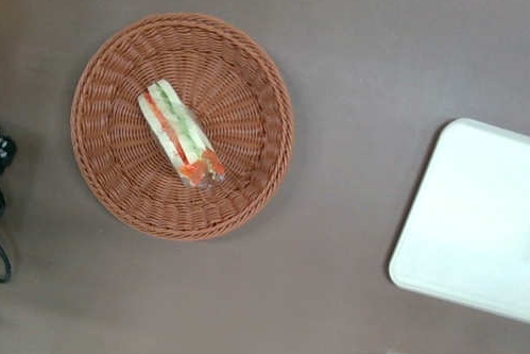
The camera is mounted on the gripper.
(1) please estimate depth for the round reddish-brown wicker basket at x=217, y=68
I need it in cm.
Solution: I'd estimate 55.6 cm.
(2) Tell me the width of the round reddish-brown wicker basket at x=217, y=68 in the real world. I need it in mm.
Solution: 288 mm, roughly.
